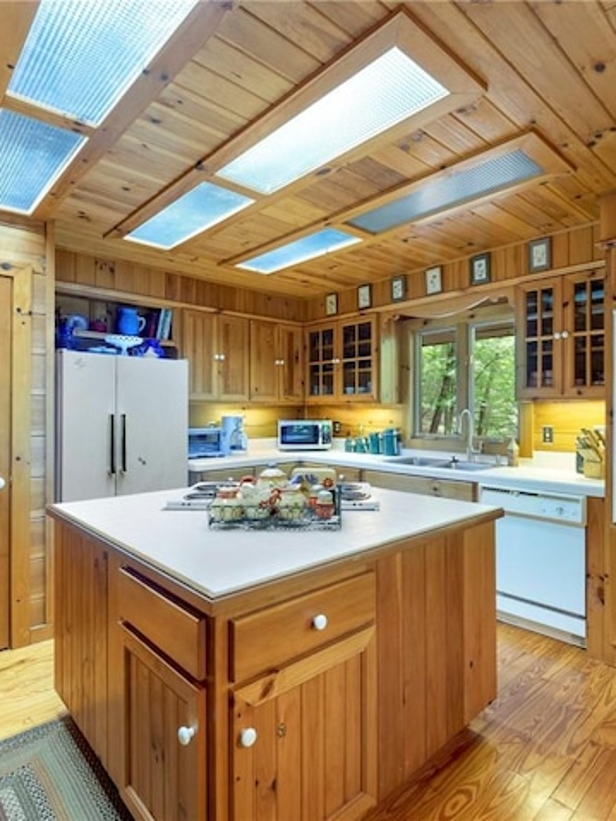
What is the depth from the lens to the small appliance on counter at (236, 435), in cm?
428.9
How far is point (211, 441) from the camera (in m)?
3.973
